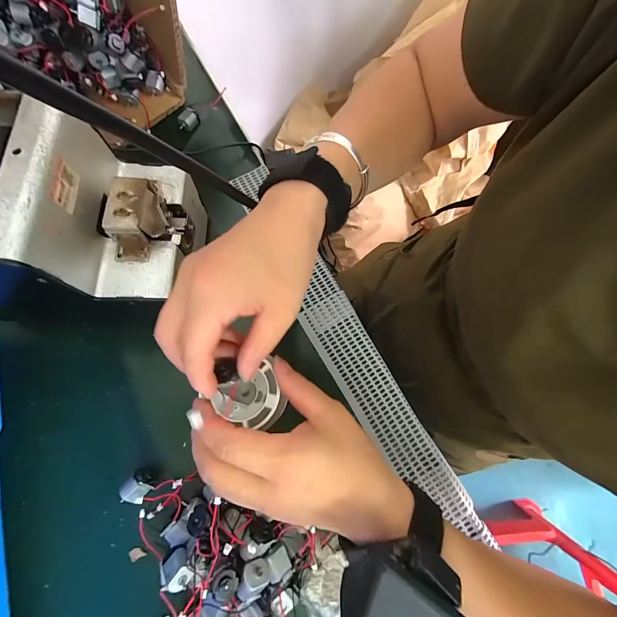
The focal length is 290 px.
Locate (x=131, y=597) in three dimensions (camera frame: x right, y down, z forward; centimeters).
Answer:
(-14.0, 22.8, 22.7)

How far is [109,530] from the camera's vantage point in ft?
0.79

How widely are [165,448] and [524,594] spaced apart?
27.3 cm

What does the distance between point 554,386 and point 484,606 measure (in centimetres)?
12.6

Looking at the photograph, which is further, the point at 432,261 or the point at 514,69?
the point at 432,261

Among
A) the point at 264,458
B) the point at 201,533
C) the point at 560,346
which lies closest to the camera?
the point at 264,458

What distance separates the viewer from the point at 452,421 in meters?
0.36

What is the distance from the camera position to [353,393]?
0.28m

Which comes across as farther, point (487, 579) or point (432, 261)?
point (432, 261)

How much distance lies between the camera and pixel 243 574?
0.20 meters

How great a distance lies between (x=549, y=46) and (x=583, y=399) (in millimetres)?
196

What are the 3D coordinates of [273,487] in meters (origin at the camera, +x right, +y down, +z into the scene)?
(-0.019, 0.095, 0.156)

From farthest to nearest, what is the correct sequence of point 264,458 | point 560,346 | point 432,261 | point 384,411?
point 432,261 → point 384,411 → point 560,346 → point 264,458

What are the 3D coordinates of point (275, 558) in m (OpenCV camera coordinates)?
(-0.024, 0.182, 0.213)

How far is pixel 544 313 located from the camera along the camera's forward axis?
0.597 ft

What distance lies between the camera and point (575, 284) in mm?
167

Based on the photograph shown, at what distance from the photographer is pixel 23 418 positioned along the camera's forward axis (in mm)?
254

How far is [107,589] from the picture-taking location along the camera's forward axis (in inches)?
8.96

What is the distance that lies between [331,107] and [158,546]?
1004 millimetres

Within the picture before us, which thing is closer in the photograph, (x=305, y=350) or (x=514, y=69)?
(x=514, y=69)

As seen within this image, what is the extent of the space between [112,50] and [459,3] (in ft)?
2.02

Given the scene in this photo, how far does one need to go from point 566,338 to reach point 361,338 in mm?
156

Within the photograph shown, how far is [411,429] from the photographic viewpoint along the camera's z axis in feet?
0.90
